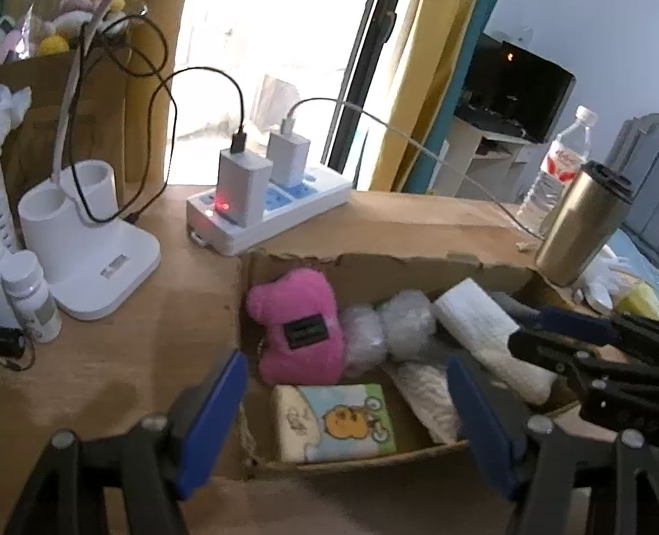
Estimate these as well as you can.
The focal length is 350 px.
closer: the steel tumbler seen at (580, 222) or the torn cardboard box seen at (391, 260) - The torn cardboard box
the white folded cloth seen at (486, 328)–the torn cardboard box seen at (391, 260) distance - 8.0 centimeters
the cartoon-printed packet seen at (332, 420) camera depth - 17.0 centimeters
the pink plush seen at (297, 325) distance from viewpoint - 19.2 centimeters
